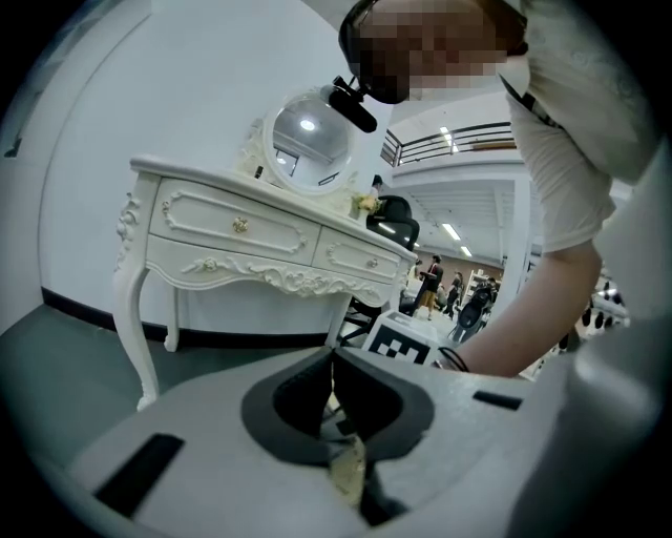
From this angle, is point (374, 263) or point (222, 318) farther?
point (222, 318)

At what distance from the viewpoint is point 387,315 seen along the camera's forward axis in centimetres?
16.3

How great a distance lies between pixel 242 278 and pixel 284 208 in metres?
0.195

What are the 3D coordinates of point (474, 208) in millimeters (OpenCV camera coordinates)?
(3076, -1384, 2733)

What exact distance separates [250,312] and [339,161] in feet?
3.329

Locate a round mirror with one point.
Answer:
(306,130)

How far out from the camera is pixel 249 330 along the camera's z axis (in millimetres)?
806

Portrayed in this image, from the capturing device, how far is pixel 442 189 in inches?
94.22

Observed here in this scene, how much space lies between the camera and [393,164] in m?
3.045

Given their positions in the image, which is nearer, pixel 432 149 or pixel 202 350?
pixel 202 350

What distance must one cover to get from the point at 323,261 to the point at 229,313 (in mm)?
637

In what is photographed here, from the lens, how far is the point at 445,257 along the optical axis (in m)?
5.470

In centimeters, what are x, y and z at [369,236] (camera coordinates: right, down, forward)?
(10.8, -10.9, 50.0)

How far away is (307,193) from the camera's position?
0.748 meters

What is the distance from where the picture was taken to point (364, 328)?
128.4cm

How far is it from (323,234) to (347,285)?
0.602 ft

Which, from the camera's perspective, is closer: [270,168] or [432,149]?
[270,168]

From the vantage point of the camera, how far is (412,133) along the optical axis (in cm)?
267.3
